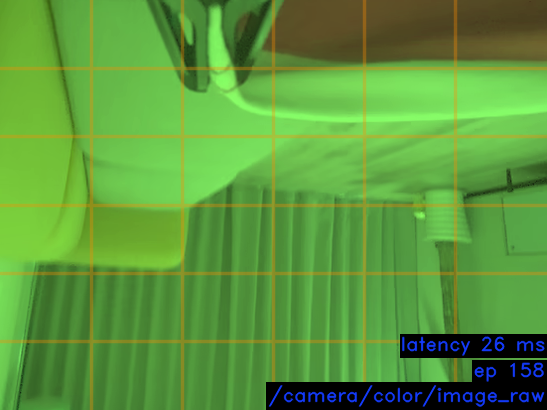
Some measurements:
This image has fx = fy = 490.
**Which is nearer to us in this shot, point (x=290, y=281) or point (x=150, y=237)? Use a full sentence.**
Comparing point (x=290, y=281) with point (x=150, y=237), the nearer to the camera is point (x=150, y=237).

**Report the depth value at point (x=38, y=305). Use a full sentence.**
The image puts point (x=38, y=305) at a depth of 3.50 metres.

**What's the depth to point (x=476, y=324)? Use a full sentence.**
The scene depth at point (x=476, y=324) is 3.70 metres.

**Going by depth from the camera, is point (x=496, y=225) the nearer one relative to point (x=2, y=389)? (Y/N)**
N.

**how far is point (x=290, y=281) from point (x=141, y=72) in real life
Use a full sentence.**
Taking depth into account, point (x=141, y=72) and point (x=290, y=281) are 3.41 metres apart.

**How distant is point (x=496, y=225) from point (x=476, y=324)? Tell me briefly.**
Straight-line distance, point (x=476, y=324) to point (x=496, y=225): 0.72 metres.

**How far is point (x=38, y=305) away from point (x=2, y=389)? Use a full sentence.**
Measured in 3D, the distance from point (x=38, y=305) to point (x=2, y=389) is 0.75 metres.

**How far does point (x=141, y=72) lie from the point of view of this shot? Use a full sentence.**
Measured from the camera, point (x=141, y=72) is 0.78 metres away.

